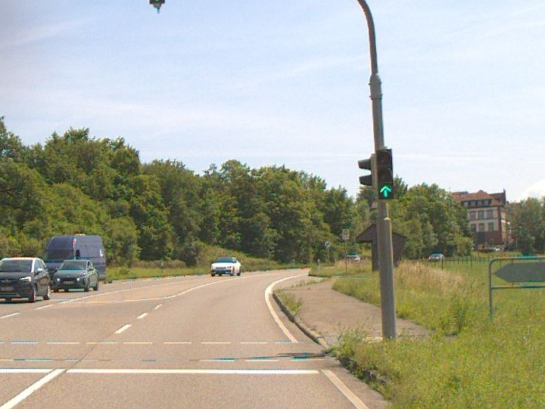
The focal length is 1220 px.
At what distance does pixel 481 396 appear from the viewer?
11.2m

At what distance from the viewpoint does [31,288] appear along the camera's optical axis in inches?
1703

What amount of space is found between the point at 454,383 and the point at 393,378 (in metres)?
1.54

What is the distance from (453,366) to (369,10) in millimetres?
9902

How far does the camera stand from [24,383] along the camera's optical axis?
48.2 feet

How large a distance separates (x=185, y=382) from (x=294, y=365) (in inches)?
112

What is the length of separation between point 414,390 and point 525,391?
109cm

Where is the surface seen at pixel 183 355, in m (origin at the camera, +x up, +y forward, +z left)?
(-2.30, 19.35, 1.42)

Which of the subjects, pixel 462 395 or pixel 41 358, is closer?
pixel 462 395

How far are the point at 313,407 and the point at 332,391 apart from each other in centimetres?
175

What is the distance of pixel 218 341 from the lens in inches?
887

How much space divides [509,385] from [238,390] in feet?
12.0

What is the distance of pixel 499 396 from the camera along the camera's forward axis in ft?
36.5

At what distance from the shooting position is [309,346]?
843 inches

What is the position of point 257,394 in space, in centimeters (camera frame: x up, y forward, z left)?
(-206, 1379, 17)

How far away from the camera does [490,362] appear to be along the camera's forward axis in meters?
13.6

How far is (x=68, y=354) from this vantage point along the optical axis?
63.7 feet

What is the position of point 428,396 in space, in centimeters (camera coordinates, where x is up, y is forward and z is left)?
(-173, 1163, -147)

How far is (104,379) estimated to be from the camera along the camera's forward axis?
15.3 m
